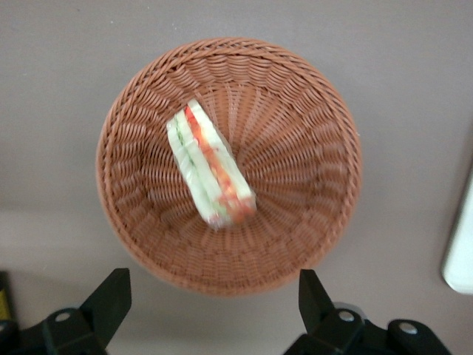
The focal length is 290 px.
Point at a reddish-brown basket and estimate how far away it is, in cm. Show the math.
Position in the image: (284, 121)
Edge pixels: (119, 236), (338, 95)
Apparent span = sqrt((338 - 119)^2 + (236 - 95)^2) = 260 px
True span: about 28.6 cm
Distance = focal length * true span / apparent span = 290 * 28.6 / 260 = 31.9 cm
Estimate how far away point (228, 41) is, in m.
0.279
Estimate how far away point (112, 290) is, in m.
0.126
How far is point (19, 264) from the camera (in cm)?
40.0
